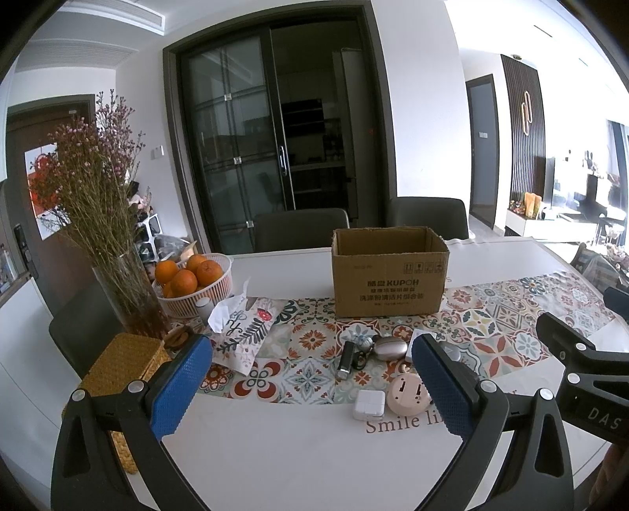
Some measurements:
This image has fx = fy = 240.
[INFO] open cardboard box pixel: [388, 271]
[INFO] silver oval case pixel: [390, 347]
[INFO] estimated depth of the black lighter-like stick (cm): 38.8
